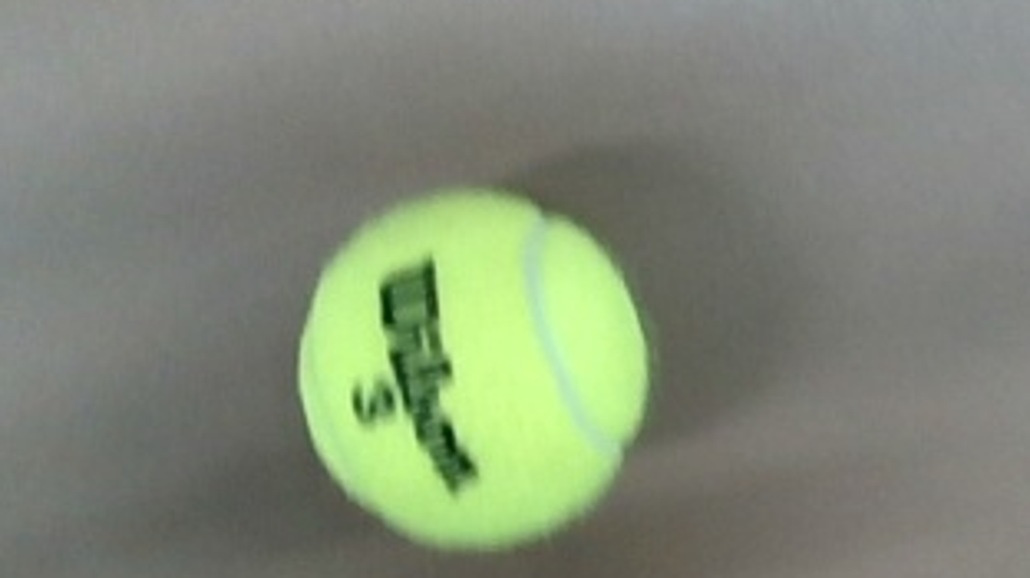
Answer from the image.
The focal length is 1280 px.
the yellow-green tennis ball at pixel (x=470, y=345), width Looks like 6.7cm.
